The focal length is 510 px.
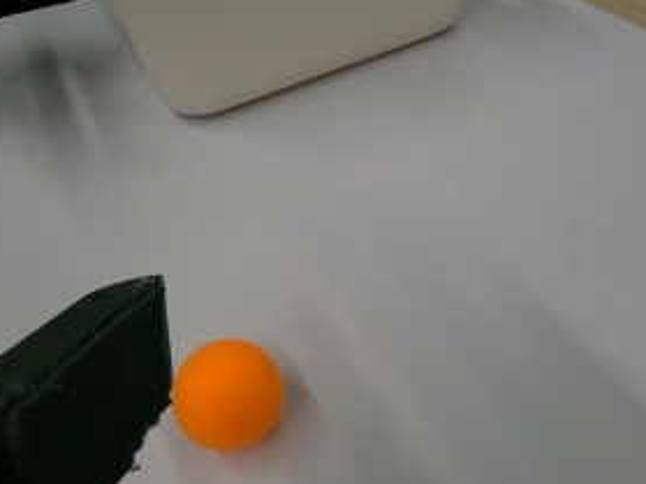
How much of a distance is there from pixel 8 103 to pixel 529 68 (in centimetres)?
37.5

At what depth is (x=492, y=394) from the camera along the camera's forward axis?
0.196 m

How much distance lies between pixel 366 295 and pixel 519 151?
136 millimetres

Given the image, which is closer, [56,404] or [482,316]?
[56,404]

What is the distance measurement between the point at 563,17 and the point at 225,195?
0.309 meters

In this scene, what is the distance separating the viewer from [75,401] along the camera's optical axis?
0.216 ft

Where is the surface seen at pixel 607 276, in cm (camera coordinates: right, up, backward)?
(13.3, -1.6, -22.5)

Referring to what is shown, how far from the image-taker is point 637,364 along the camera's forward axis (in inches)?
7.65

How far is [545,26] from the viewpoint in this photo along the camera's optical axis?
0.384m

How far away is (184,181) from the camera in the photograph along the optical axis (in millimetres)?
305

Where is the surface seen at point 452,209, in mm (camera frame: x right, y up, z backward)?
(70, 17, -266)

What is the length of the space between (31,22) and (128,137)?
228 millimetres

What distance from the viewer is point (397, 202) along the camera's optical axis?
10.78 inches

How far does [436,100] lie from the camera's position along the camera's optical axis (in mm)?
334

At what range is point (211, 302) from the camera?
24.3 cm

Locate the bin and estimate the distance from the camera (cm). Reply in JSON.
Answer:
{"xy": [279, 35], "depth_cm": 32.1}

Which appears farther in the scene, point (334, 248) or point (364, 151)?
point (364, 151)

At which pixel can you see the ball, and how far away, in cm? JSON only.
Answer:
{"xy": [225, 394], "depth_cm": 17.3}

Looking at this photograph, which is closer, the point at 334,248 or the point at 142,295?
the point at 142,295
